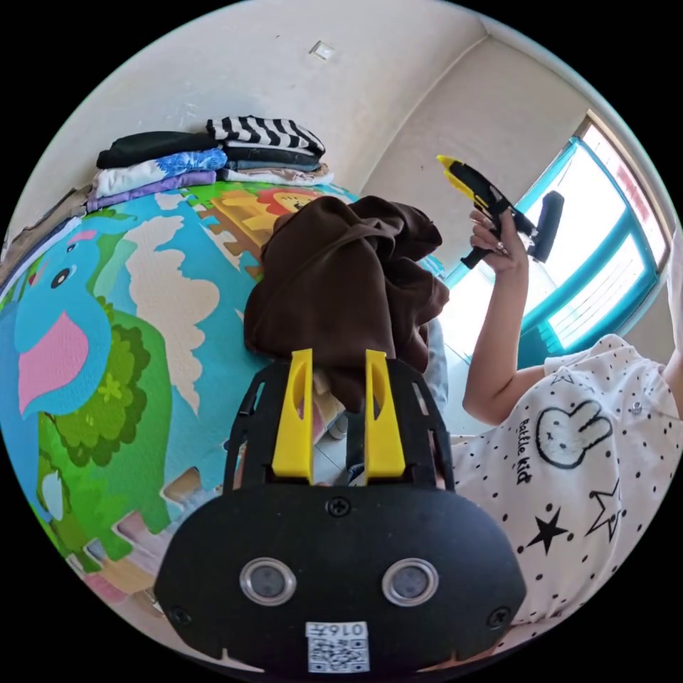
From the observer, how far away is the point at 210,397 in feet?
0.572

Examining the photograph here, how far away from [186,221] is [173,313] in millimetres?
266

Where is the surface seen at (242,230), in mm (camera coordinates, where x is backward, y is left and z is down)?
(-338, 208, -241)

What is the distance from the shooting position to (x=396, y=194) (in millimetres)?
1372

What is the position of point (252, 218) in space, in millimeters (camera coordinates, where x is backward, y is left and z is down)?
(-376, 211, -297)

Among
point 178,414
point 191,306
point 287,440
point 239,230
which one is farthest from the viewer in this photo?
point 239,230

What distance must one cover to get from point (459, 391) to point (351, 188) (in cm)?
202.1

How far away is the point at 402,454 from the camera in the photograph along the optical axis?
6.5 centimetres

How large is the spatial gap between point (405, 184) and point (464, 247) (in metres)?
0.722

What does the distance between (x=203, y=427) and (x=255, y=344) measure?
104 mm

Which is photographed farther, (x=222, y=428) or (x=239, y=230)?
(x=239, y=230)

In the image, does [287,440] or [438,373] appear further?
[438,373]

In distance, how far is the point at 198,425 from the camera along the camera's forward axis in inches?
6.10

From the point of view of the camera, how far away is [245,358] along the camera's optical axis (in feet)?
0.698

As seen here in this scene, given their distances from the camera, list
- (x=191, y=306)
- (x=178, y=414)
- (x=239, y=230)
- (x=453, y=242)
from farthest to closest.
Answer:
1. (x=453, y=242)
2. (x=239, y=230)
3. (x=191, y=306)
4. (x=178, y=414)

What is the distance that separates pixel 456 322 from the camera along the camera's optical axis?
1889 millimetres

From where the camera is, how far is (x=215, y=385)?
18.3 cm

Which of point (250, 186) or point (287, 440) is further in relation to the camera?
point (250, 186)

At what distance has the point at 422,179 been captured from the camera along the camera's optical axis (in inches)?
47.72

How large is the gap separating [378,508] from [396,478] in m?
0.017

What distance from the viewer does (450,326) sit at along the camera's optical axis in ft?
6.390

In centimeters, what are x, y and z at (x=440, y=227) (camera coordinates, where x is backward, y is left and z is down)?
(-137.1, -79.4, -99.8)

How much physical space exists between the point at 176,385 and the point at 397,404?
0.696 feet
